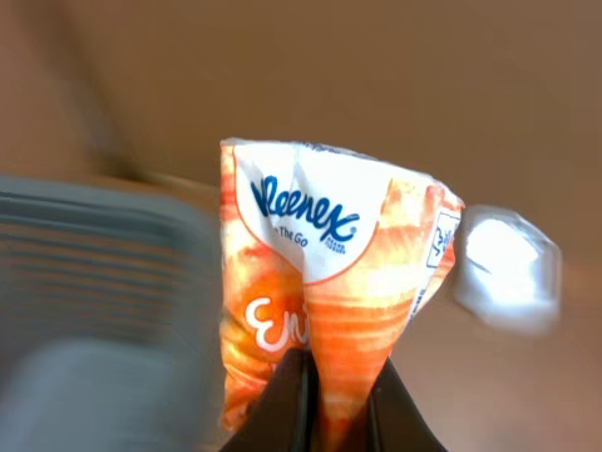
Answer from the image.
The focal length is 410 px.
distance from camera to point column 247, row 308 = 0.10 m
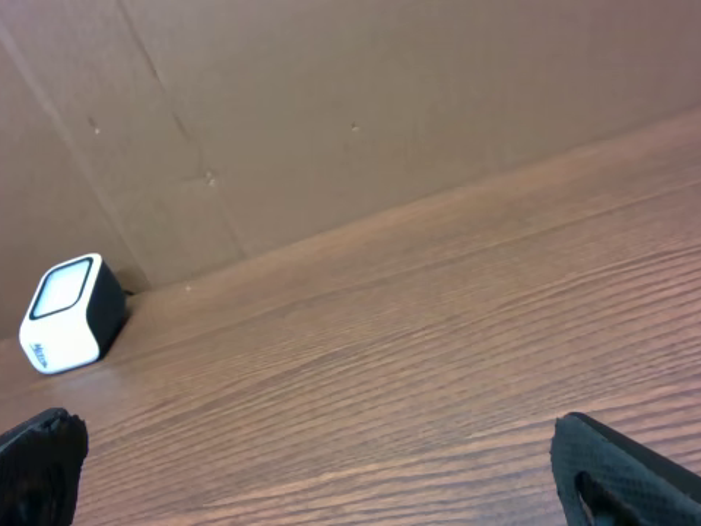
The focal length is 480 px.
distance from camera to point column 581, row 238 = 0.43 m
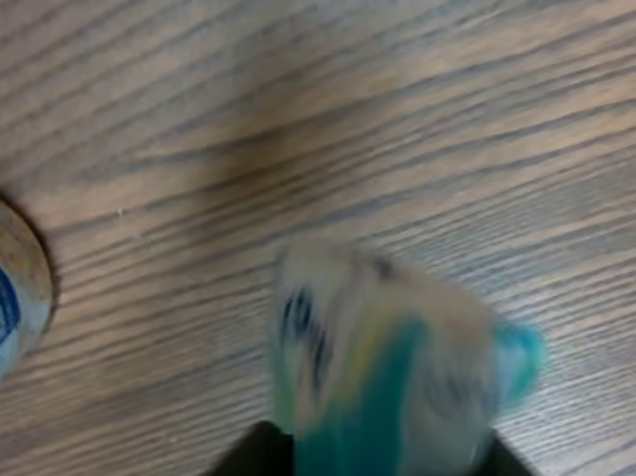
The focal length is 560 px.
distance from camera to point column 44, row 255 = 0.18 m
